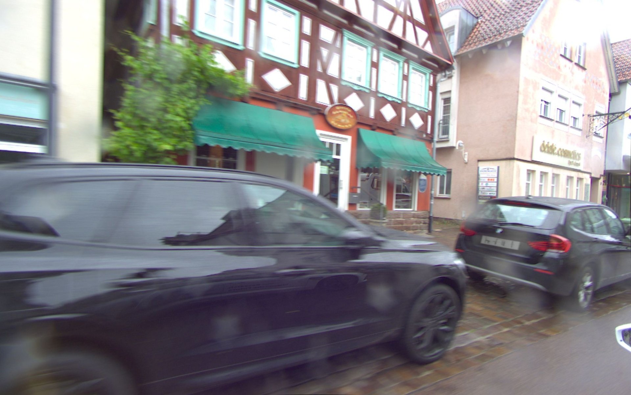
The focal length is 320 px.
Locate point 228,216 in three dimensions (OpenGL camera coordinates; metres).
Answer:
(-0.60, -0.11, -2.17)

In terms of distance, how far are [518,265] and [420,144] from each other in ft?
23.8

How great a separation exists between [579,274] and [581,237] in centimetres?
52

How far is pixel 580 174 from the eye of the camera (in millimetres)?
16522

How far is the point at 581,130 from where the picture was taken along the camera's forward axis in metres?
16.4

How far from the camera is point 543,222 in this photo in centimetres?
452

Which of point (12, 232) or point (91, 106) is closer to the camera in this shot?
point (12, 232)

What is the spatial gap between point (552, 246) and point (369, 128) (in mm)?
6347

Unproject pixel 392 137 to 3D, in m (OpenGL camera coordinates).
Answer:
(2.43, 1.95, -10.48)

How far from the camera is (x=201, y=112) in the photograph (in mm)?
6497

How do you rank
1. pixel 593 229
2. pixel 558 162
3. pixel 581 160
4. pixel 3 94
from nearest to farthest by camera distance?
pixel 593 229
pixel 3 94
pixel 558 162
pixel 581 160

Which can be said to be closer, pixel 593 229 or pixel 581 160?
pixel 593 229

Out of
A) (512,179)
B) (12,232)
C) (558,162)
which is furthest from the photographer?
(558,162)

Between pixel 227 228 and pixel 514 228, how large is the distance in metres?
4.31

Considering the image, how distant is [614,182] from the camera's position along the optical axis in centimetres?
2064

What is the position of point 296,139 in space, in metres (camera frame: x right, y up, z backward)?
(-0.51, 1.35, -7.57)

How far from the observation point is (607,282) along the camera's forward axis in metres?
6.08

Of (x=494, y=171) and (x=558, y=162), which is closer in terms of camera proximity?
(x=494, y=171)

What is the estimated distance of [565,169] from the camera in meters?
15.5

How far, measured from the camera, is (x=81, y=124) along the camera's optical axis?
6.21 metres

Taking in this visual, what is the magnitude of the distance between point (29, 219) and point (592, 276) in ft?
21.5

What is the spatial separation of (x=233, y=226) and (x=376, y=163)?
23.3ft

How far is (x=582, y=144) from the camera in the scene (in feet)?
53.8
